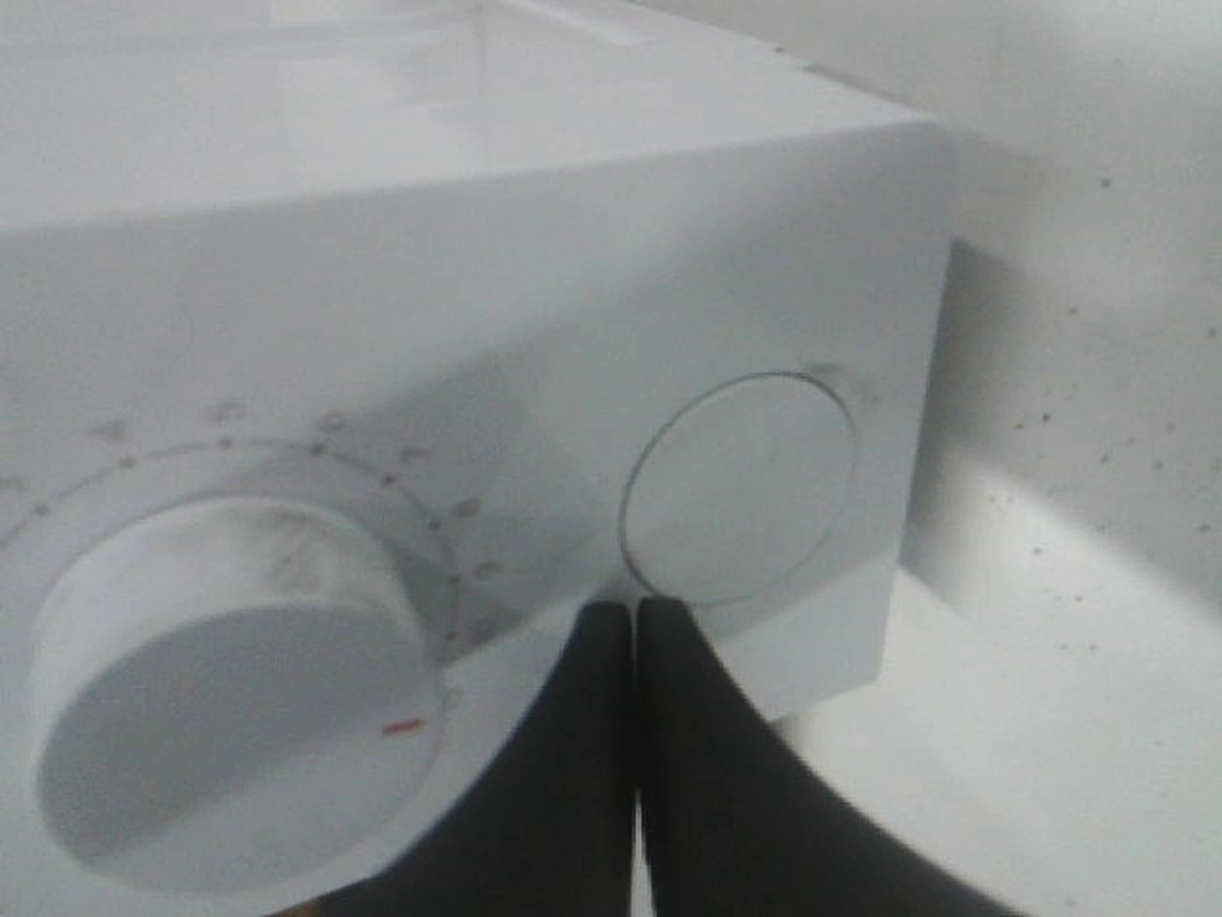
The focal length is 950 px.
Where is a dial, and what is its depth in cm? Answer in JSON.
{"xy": [231, 696], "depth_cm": 8.4}
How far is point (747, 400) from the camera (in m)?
0.116
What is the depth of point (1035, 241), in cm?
13.1
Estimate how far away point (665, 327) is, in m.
0.106
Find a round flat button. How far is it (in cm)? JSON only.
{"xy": [747, 486], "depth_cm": 12.2}
